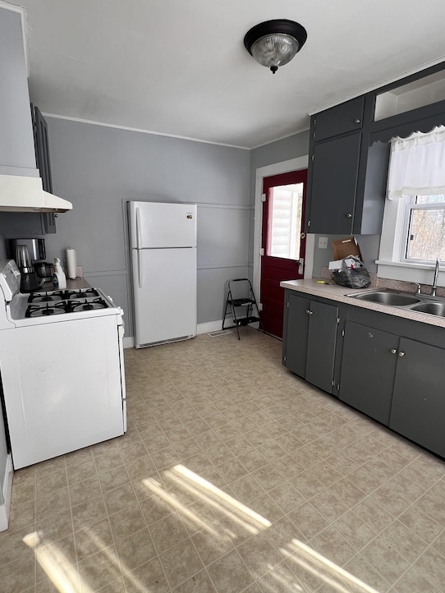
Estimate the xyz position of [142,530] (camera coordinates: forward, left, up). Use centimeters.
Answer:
(156, 39, -114)

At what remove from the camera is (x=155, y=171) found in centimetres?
362

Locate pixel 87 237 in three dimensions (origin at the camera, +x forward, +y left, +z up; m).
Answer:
(3.38, 1.47, 0.65)

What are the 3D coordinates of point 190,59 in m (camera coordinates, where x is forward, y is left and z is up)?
(1.98, 0.21, 1.57)

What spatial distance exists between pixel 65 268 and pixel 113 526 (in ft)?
8.37

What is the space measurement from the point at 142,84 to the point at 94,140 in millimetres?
1169

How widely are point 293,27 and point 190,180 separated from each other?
7.80ft

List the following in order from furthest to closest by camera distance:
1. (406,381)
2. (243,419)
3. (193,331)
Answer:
(193,331) > (243,419) > (406,381)

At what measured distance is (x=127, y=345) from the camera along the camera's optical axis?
12.4 ft

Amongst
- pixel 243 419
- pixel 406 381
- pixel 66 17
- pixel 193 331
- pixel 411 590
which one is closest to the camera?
pixel 411 590

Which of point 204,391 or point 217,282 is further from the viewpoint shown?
point 217,282

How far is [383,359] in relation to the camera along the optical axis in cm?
219

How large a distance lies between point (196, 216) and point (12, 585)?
11.0 ft

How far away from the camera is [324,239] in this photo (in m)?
3.21

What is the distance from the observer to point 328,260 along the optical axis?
320 cm

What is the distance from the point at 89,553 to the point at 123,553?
16 cm

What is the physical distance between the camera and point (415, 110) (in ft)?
6.90

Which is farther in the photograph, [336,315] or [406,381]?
[336,315]

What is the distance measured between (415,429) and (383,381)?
338 mm

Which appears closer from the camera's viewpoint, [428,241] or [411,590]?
[411,590]

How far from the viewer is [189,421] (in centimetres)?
241

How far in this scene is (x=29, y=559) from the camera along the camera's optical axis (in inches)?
56.6

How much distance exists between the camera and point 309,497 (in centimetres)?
174
